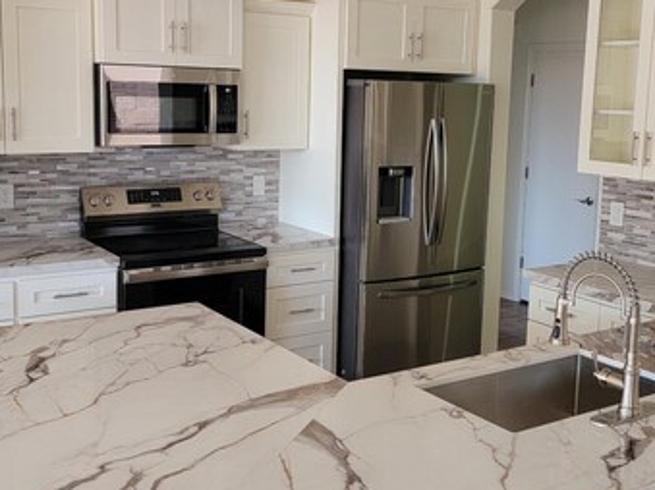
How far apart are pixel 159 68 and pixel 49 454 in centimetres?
254

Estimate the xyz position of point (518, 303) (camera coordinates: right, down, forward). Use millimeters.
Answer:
(1508, 463, 6743)

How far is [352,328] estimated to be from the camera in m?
4.41

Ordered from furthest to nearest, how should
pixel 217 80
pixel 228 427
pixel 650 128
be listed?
pixel 217 80 → pixel 650 128 → pixel 228 427

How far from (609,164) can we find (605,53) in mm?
491

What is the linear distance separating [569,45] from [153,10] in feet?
11.2

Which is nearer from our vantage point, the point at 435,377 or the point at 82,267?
the point at 435,377

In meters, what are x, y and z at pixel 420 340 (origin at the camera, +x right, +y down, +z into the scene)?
(0.49, 0.50, 4.54)

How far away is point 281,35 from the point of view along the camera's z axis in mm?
4329

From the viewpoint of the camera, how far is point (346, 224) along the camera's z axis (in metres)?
4.39

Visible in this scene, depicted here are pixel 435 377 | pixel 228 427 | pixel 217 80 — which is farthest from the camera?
pixel 217 80

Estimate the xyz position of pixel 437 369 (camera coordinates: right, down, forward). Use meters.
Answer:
(0.29, 0.33, 2.27)

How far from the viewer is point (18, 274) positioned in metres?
3.57

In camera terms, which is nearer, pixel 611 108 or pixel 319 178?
pixel 611 108

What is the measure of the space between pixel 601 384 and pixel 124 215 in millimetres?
2635

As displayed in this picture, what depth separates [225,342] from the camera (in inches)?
97.2

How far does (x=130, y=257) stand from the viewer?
378 cm

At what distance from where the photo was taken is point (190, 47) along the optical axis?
397cm

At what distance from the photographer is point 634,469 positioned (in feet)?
5.54

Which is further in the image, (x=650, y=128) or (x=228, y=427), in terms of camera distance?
(x=650, y=128)

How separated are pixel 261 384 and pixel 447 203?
8.26ft

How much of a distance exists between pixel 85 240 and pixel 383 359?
1.60 m

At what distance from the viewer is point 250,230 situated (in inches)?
181
